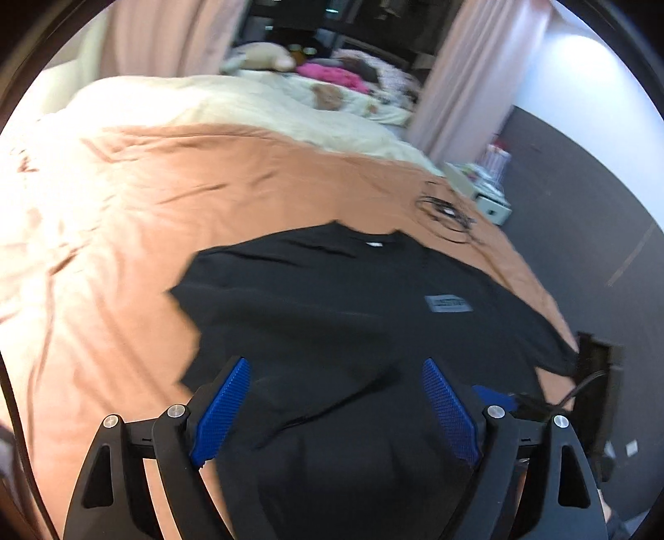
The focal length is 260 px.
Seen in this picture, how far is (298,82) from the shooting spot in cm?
98.3

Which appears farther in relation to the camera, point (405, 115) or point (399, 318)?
point (405, 115)

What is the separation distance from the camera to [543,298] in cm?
61.6

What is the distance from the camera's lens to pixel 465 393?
0.078m

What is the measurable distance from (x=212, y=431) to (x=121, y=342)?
265mm

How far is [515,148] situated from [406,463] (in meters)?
1.981

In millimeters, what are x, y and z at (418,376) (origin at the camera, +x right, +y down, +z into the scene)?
(114, 119, 315)

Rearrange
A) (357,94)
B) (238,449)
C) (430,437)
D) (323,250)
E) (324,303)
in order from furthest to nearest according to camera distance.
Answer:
(357,94)
(323,250)
(324,303)
(430,437)
(238,449)

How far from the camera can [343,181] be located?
0.617 meters

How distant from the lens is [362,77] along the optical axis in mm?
1115

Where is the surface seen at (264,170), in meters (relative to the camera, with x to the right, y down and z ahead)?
(-0.163, -0.274, 0.542)

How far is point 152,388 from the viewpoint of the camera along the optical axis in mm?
209

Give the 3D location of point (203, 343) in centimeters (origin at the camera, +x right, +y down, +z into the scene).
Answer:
(-14.5, 6.2, 25.3)

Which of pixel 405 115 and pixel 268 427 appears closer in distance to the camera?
pixel 268 427

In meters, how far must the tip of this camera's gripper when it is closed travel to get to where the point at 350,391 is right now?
0.165

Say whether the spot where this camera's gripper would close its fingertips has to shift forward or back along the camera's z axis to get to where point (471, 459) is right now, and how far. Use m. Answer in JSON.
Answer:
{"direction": "back", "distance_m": 0.075}

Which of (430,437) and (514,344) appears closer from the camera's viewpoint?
(430,437)

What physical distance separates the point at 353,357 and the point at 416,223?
1.397ft

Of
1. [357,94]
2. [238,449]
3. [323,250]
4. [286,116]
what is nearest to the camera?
[238,449]

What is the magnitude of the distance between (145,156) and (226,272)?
0.460m

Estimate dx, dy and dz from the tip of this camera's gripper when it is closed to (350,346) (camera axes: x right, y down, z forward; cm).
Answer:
(2.1, 3.9, 18.3)

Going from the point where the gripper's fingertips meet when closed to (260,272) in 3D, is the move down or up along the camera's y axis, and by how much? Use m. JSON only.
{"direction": "up", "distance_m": 0.055}

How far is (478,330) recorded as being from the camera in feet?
1.351

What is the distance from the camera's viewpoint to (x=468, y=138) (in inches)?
51.01

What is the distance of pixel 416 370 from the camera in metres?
0.321

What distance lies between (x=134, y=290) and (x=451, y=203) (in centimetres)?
88.3

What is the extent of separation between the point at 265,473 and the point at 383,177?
73.9 cm
